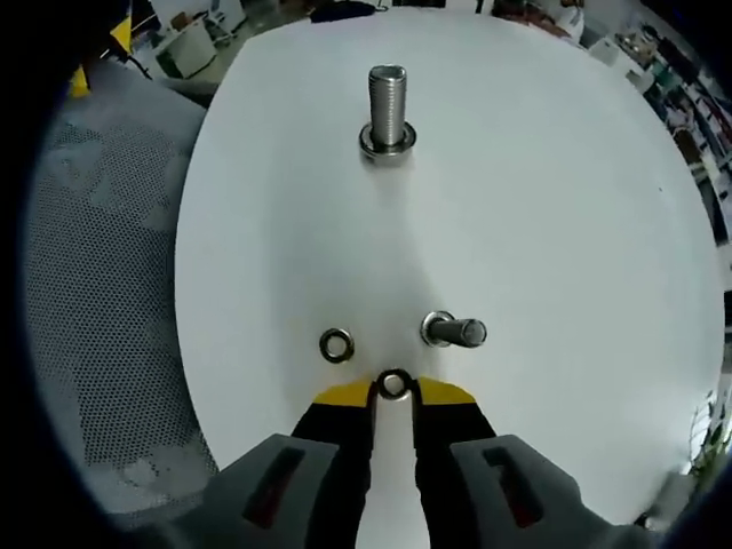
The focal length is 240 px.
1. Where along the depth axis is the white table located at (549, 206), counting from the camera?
14.8 centimeters.
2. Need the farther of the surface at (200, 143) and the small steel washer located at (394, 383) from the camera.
The surface at (200, 143).
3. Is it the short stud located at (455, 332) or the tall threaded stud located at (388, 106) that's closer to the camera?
The short stud.
